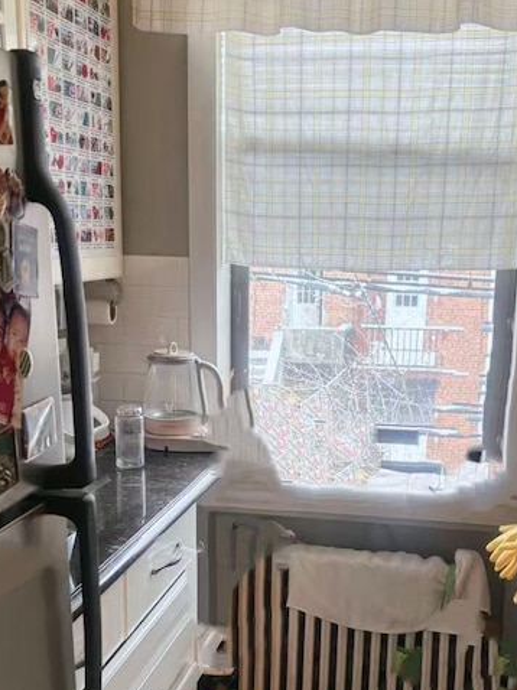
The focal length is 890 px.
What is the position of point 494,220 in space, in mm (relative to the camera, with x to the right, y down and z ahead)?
(590, -308, 2250)

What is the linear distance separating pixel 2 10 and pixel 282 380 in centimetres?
115

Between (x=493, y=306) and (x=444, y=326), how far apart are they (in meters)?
0.14

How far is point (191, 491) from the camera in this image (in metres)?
1.96

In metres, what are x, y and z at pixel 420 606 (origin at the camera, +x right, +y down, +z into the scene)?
(0.43, 0.69, 2.28)

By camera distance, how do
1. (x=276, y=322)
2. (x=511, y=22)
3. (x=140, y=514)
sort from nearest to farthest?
(x=140, y=514)
(x=511, y=22)
(x=276, y=322)

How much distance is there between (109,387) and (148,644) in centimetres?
93

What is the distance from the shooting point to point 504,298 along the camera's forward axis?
235 centimetres

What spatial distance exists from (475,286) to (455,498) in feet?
1.86

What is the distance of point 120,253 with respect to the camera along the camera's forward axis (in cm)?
247

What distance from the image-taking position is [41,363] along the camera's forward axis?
1.09 meters

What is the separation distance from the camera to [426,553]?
7.85 feet

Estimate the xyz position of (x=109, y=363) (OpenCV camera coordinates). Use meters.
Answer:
(-0.42, 0.05, 2.53)

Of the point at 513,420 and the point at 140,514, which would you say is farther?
the point at 513,420

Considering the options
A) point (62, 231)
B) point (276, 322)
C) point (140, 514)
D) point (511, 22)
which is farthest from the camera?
point (276, 322)

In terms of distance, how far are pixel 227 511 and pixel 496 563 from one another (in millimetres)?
775

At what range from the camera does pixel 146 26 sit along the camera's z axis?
91.2 inches

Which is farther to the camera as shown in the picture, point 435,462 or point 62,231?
point 435,462

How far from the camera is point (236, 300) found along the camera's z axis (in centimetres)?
253

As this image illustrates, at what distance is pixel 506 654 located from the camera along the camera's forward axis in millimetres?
2237

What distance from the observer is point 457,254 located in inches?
89.6

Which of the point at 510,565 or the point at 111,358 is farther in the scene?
the point at 111,358

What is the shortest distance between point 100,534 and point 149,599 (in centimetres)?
21
